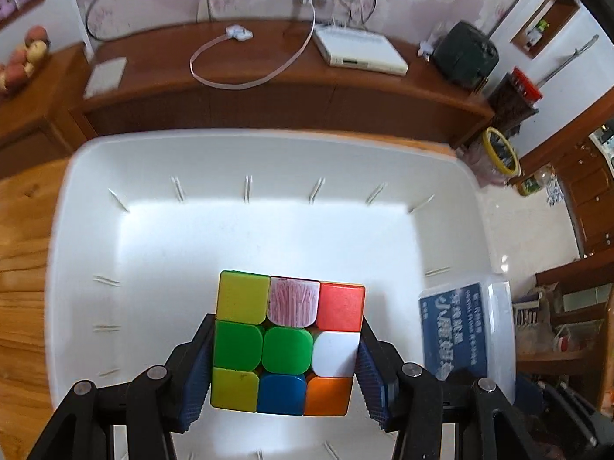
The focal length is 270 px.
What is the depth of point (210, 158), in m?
0.174
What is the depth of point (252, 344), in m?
0.086
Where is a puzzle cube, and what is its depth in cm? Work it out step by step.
Pixel: (288, 343)
Edge pixels: (262, 348), (312, 354)
Apparent size = √((312 − 262)² + (354 − 348)²) = 50 px
True size ≈ 1.7 cm
Distance = focal length × true size ÷ apparent size = 270 × 1.7 ÷ 50 = 9.2 cm
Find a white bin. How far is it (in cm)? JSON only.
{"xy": [76, 264], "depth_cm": 14.0}
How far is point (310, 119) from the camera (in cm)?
92.1
